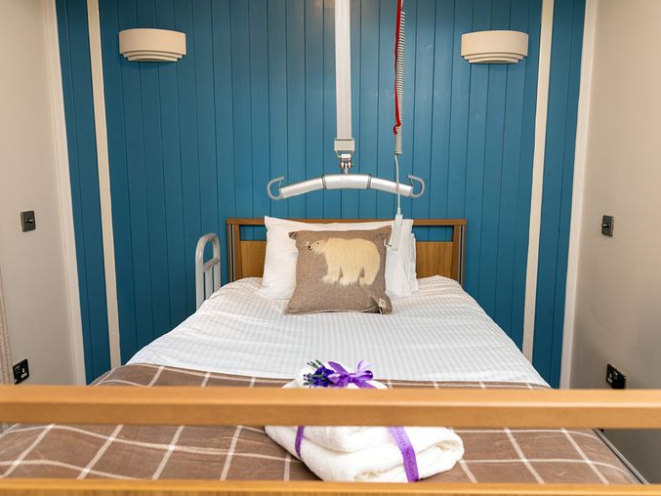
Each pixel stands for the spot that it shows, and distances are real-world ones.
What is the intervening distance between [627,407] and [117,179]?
2.72 m

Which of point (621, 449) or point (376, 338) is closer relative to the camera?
point (376, 338)

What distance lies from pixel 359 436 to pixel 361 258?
1.29 meters

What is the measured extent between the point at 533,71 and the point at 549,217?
0.72 metres

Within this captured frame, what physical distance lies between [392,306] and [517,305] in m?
0.88

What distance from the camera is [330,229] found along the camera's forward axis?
263cm

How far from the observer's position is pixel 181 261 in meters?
3.01

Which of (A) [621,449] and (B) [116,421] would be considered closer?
(B) [116,421]

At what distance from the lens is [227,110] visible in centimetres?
287

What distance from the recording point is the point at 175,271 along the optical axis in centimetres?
301

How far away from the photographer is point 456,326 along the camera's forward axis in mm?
2072

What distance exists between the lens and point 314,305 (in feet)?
7.59

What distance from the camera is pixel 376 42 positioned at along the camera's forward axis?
276cm

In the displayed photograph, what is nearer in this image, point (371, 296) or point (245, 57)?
point (371, 296)

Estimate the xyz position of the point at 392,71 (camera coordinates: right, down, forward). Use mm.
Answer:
(307, -865, 2779)

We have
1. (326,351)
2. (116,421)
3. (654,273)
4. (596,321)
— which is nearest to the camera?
(116,421)

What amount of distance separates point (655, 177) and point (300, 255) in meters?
1.45

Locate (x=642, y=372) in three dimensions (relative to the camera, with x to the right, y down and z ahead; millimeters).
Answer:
(1264, 503, 2266)

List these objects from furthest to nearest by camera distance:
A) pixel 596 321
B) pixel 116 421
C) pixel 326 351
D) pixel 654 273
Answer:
pixel 596 321
pixel 654 273
pixel 326 351
pixel 116 421

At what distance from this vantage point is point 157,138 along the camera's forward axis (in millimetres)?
2909

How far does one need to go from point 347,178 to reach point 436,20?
5.37 feet

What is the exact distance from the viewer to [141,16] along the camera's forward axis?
2.81 m

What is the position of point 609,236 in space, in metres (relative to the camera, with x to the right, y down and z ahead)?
(1.27, -0.05, 2.54)
